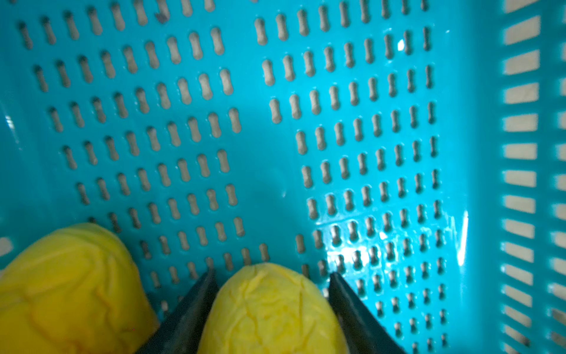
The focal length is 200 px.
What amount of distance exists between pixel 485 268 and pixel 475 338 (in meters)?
0.043

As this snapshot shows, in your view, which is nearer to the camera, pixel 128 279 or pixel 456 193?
pixel 128 279

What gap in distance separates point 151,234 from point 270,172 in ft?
0.195

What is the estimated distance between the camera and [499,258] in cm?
9.2

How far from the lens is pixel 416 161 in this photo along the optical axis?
0.309 feet

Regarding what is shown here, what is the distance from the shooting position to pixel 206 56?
81 mm

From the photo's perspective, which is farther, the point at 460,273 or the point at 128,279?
the point at 460,273

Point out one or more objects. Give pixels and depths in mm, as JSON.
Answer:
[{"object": "yellow toy fruit", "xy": [269, 309], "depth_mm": 65}]

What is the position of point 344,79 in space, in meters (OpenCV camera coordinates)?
(0.032, -0.037, 0.086)

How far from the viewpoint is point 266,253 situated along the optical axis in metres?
0.096

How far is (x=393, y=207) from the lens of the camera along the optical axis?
97 mm

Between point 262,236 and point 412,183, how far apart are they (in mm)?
76

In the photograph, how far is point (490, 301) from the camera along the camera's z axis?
0.099m

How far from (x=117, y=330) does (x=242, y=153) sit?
0.238 ft

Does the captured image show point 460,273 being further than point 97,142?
Yes

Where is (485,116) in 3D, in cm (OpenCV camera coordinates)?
(9.2, -2.2, 8.5)

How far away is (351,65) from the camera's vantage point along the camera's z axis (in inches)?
3.41

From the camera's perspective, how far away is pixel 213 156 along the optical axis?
0.086 m
